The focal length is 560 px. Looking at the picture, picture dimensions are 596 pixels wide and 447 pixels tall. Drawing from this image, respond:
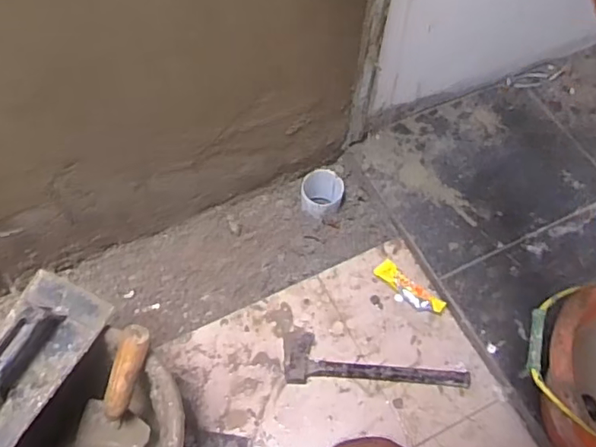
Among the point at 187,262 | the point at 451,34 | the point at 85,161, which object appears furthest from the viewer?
the point at 187,262

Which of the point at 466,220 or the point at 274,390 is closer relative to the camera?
the point at 274,390

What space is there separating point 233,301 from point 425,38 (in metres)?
0.532

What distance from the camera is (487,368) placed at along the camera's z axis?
0.854 meters

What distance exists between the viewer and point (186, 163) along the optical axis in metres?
0.867

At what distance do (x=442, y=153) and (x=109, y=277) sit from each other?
2.062 feet

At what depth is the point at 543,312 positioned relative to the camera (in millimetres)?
686

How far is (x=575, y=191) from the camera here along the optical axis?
997 millimetres

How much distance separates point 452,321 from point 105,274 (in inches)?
22.97

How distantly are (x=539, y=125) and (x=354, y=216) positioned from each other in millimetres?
401

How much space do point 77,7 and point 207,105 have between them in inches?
9.27

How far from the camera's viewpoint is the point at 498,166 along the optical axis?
1.021 metres

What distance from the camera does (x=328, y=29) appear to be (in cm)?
77.2

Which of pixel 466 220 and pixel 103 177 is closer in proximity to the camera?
pixel 103 177

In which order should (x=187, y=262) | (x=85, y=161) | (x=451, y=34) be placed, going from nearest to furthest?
(x=85, y=161)
(x=451, y=34)
(x=187, y=262)

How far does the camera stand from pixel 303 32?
75.3cm

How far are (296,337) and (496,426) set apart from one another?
1.048 feet

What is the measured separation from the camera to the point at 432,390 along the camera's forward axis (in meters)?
0.841

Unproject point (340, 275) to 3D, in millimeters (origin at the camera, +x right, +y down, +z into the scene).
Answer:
(71, 86, 928)

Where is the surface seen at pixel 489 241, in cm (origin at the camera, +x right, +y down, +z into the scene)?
(32.0, 3.0, 94.4)

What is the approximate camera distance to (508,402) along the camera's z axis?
0.830 meters

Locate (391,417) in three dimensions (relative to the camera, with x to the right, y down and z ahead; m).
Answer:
(0.136, 0.284, 0.825)

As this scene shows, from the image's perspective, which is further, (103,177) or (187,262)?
(187,262)
